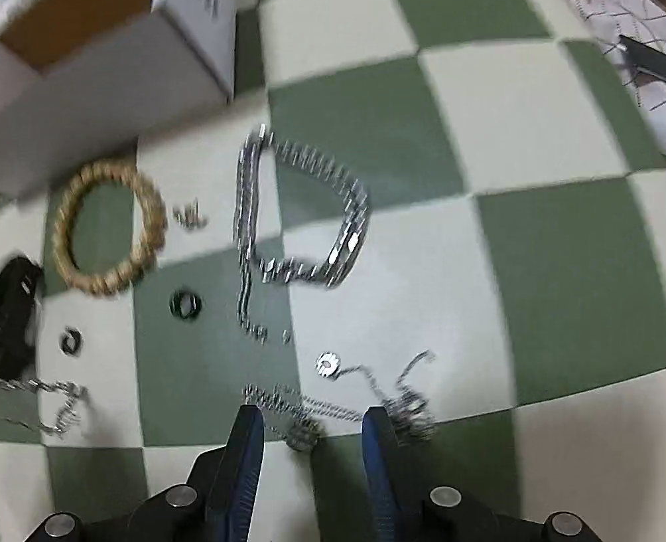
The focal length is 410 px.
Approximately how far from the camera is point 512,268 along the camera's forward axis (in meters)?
0.137

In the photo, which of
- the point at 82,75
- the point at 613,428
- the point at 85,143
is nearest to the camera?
the point at 613,428

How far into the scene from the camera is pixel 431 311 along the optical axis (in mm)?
140

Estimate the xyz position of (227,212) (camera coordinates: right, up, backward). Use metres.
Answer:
(-0.044, 0.025, -0.168)

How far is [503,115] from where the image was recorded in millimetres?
153

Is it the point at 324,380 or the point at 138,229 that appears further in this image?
the point at 138,229

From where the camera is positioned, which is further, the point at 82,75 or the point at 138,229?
the point at 138,229

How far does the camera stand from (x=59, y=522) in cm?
5.6

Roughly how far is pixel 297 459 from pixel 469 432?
6.2cm

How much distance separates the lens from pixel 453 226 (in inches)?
5.74

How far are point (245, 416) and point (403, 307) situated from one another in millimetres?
67

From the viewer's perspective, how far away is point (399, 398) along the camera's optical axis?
0.134 metres

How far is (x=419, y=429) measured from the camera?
129mm

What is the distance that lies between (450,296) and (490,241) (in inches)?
1.01

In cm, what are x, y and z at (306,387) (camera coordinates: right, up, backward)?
(-0.9, -4.1, -14.2)

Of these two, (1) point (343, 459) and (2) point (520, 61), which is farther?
(2) point (520, 61)

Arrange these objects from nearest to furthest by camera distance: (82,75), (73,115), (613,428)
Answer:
(613,428) < (82,75) < (73,115)

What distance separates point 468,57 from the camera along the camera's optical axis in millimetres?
165

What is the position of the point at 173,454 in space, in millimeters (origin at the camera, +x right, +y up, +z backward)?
(-65, -74, -145)

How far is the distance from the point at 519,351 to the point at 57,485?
0.223 meters

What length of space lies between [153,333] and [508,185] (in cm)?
15.6

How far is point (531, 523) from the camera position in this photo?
6.8 cm

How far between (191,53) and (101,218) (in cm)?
9.5
